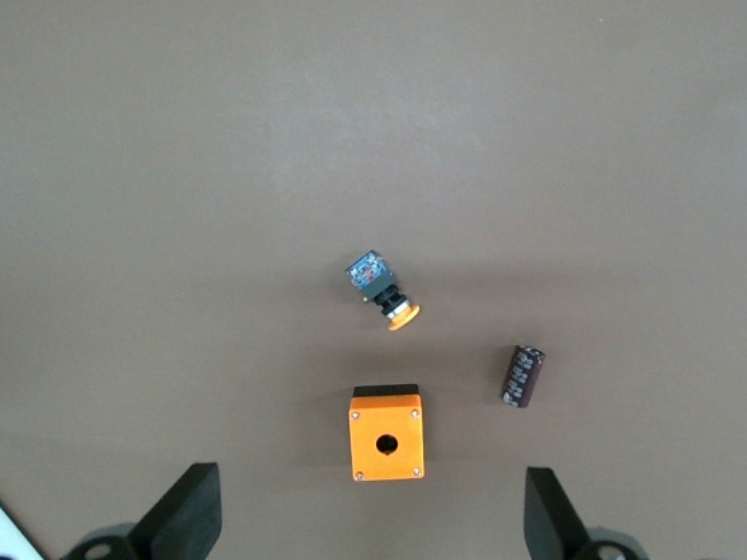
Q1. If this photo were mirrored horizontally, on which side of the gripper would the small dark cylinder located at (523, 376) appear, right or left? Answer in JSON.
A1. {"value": "left"}

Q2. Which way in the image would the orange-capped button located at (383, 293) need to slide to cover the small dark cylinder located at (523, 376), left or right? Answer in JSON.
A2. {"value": "right"}

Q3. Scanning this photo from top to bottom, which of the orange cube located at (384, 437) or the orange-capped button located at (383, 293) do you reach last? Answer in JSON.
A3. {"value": "the orange cube"}

